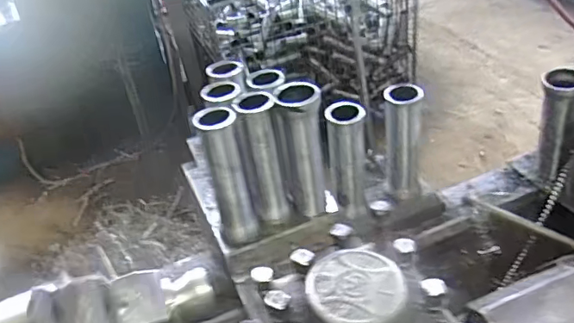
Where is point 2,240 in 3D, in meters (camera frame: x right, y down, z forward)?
(-1.195, 0.332, 2.104)

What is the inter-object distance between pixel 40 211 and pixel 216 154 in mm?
1893

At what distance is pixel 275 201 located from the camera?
0.725 m

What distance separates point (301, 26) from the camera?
2125 millimetres

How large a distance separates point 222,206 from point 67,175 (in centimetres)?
192.6

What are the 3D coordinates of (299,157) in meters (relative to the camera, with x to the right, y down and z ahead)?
(0.017, -0.006, 0.689)

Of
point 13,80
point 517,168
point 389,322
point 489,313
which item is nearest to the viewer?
point 389,322

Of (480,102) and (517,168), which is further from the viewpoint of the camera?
(480,102)

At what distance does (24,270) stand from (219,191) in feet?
5.496

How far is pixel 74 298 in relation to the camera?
1.584ft

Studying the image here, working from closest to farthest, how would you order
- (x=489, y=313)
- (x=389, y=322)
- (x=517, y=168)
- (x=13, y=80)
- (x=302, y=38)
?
1. (x=389, y=322)
2. (x=489, y=313)
3. (x=517, y=168)
4. (x=302, y=38)
5. (x=13, y=80)

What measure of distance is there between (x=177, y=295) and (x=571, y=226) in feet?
1.958

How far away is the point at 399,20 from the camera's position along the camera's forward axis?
2.234 meters

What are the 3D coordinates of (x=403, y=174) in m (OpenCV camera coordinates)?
(0.182, 0.020, 0.797)

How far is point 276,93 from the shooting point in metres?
0.652

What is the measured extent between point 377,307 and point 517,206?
535 mm

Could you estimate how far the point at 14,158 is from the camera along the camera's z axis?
7.798ft

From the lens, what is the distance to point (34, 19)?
2306 millimetres

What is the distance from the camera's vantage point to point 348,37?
221.7 centimetres

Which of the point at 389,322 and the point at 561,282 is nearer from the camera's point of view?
the point at 389,322

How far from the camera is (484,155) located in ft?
7.037

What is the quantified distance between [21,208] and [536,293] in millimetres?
2234
